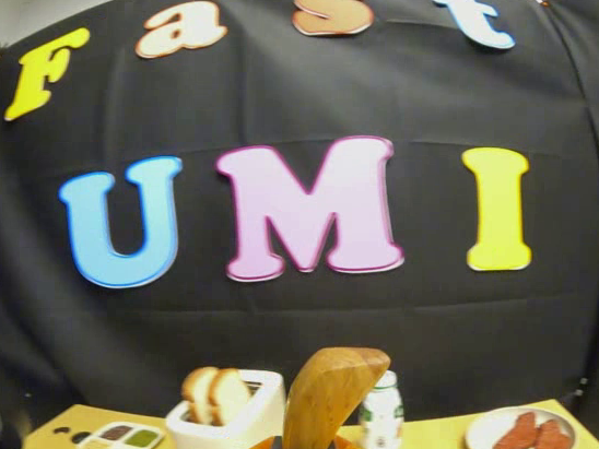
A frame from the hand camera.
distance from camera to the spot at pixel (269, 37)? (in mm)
roughly 761mm

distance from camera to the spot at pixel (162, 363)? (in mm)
roughly 689mm

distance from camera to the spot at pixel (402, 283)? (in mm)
roughly 682mm

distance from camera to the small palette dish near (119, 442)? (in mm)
roughly 482mm

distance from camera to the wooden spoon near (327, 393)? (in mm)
roughly 98mm

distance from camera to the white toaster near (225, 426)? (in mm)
roughly 376mm

